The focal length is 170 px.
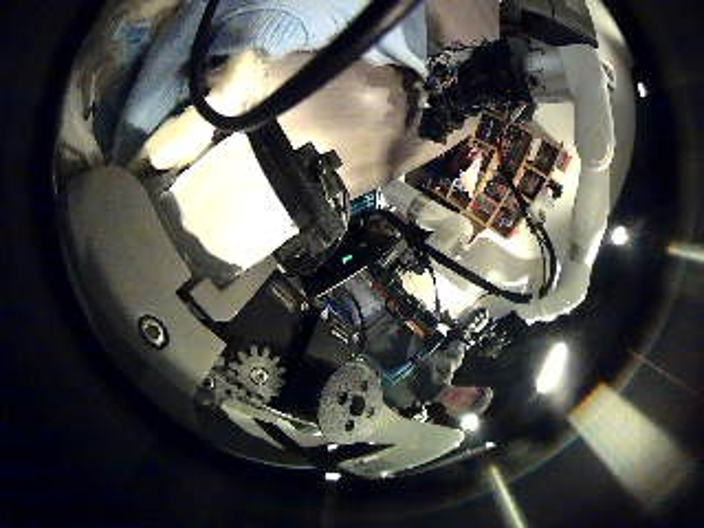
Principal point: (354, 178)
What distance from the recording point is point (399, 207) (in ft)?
1.763

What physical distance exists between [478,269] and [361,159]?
39.6 centimetres

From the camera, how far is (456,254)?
37.6 centimetres

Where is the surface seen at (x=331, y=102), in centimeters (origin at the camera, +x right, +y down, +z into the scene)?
(-3.4, -11.0, 22.9)

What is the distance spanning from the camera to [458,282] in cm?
35.6

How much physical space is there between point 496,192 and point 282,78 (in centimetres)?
271.0

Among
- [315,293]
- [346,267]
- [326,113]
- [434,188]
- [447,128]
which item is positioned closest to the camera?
[326,113]

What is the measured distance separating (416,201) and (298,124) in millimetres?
413

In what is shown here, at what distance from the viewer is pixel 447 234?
0.403m

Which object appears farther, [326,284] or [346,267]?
[346,267]

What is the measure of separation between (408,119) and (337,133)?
18.0cm

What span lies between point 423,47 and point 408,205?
428 mm

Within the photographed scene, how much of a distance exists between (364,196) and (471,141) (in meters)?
2.141

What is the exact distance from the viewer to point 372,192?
57.4cm

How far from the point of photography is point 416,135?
40.3cm

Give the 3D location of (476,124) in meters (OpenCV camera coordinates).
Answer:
(0.600, -0.265, 0.682)

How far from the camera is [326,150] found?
267mm

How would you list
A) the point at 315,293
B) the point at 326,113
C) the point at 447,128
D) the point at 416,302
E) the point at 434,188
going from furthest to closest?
the point at 434,188
the point at 416,302
the point at 315,293
the point at 447,128
the point at 326,113

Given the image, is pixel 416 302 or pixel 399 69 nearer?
pixel 399 69

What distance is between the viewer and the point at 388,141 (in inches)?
13.71

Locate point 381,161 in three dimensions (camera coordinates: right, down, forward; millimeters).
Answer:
(60, -37, 369)

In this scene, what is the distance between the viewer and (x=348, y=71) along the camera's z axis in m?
0.218

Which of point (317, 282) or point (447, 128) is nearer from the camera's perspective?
point (447, 128)
